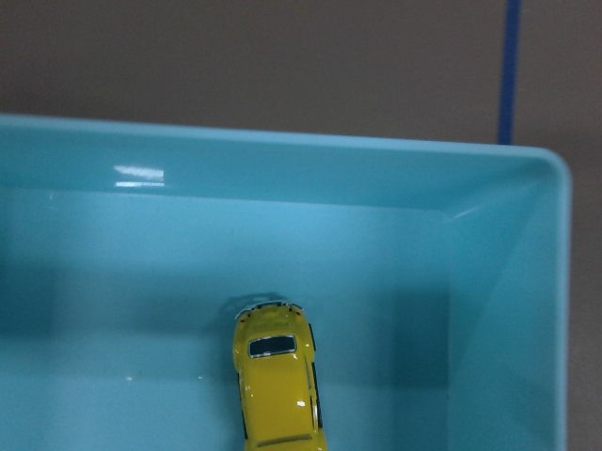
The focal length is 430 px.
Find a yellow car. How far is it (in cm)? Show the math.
Location: (275, 348)
Opposite edges: (239, 383), (315, 374)
Apparent span = sqrt((315 - 239)^2 + (383 - 374)^2) = 77 px
Physical span ≈ 4.5 cm
Depth = focal length * physical span / apparent span = 430 * 4.5 / 77 = 25.1 cm
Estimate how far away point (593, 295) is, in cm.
31.6
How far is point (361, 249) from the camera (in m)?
0.30
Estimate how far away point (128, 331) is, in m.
0.29
